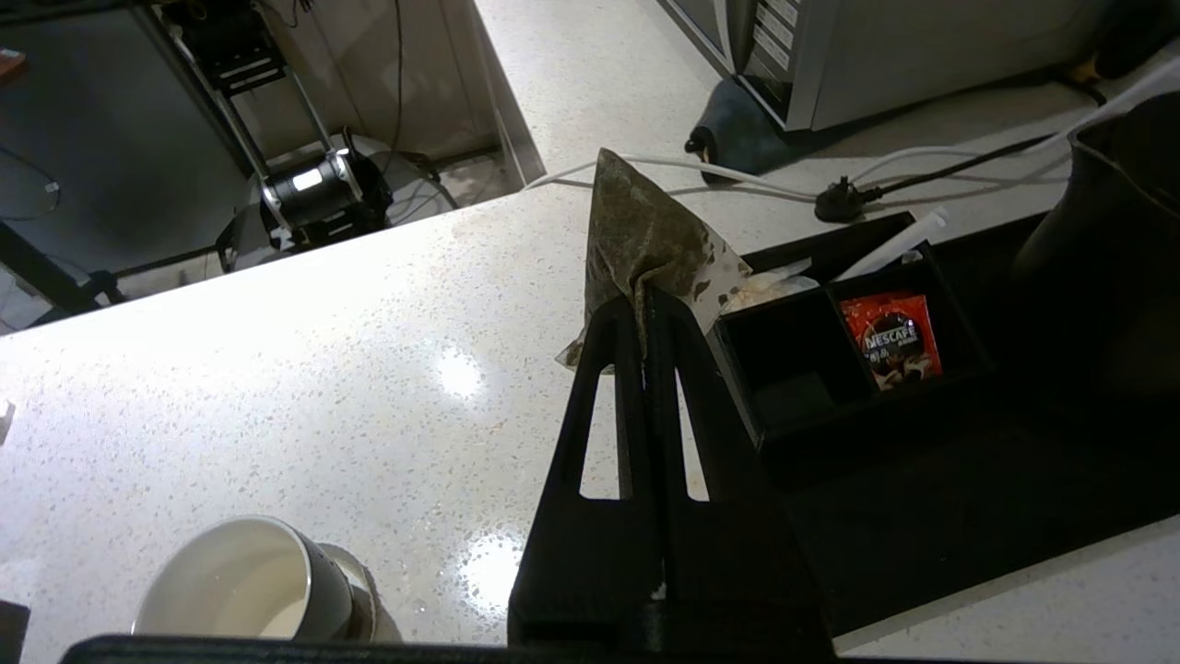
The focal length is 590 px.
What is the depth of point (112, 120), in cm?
131.6
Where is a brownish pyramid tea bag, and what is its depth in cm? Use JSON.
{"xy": [646, 236], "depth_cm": 12.5}
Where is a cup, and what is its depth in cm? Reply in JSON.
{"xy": [244, 575], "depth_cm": 33.4}
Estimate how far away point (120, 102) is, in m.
1.294
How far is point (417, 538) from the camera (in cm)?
40.7
